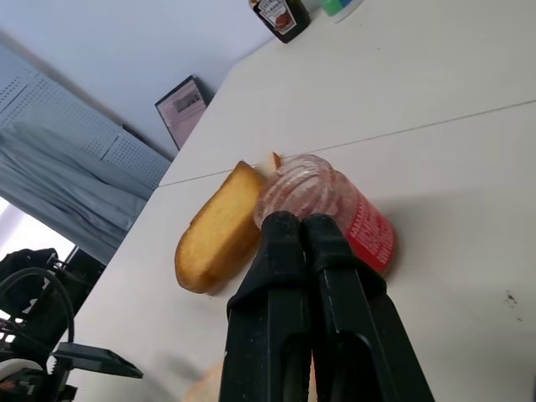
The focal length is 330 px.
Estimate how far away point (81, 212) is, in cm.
136.8
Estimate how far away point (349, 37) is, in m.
0.461
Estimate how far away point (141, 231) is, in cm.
64.5
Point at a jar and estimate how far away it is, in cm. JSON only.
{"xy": [306, 188], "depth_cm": 19.1}
